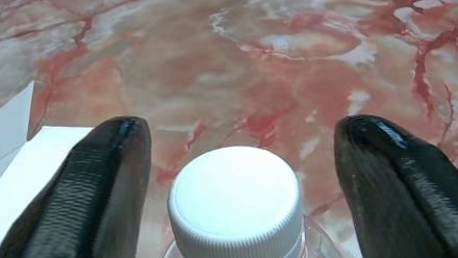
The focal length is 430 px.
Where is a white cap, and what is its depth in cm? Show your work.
Location: (234, 199)
Opposite edges: (171, 222), (302, 213)
Span in the image = √((302 - 171)² + (222 - 213)²) = 131 px
Physical span ≈ 2.6 cm
Depth = focal length · physical span / span in the image = 430 · 2.6 / 131 = 8.5 cm
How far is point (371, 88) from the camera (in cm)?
34.0
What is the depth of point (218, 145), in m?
0.314
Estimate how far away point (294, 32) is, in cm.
44.5
